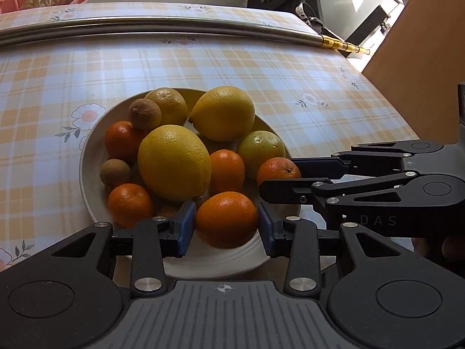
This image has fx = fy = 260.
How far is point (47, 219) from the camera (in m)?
0.173
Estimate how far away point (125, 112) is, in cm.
24.3
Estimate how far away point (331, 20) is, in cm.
124.8
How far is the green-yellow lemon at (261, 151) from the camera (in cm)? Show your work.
True size ≈ 4.1 cm
Endpoints: (245, 165), (279, 137)
Size in the image = √((279 - 245)² + (165 - 137)²) = 44 px
Depth = focal length · true size / size in the image = 260 · 4.1 / 44 = 24.2 cm
